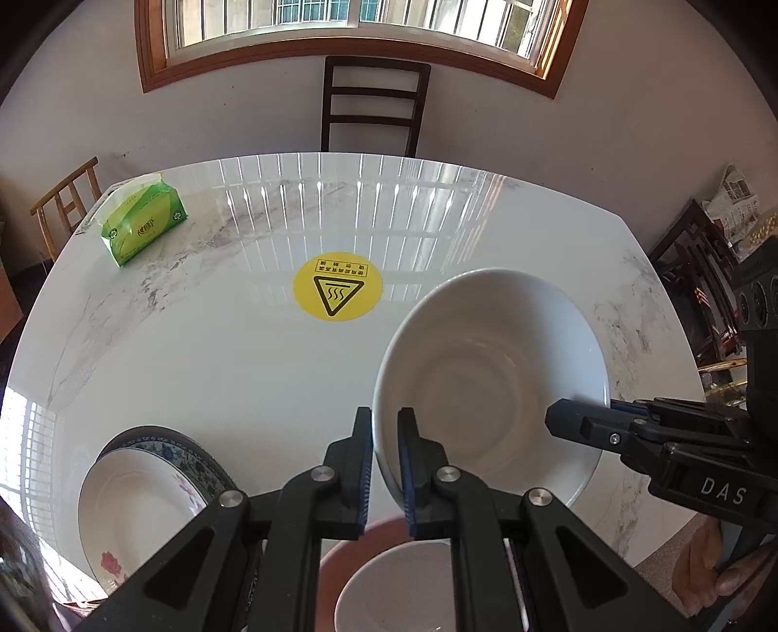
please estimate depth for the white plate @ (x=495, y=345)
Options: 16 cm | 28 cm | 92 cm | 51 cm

16 cm

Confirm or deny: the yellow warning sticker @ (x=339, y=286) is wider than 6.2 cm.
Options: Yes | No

Yes

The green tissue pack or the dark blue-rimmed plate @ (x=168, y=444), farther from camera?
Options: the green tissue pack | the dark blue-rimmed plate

the green tissue pack

